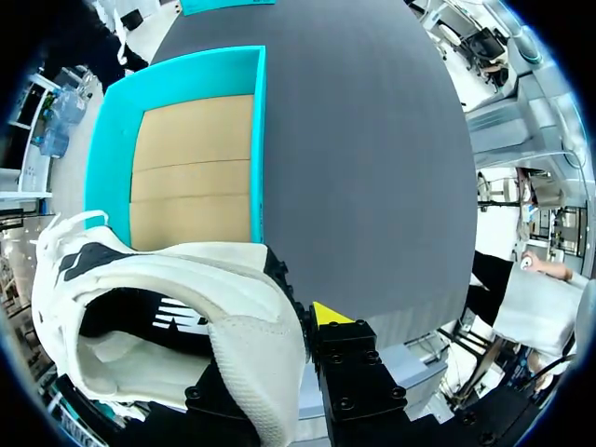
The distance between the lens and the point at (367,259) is 38.7cm.
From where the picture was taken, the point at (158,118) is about 29.3cm away.
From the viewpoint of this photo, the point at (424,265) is 41.4cm away.
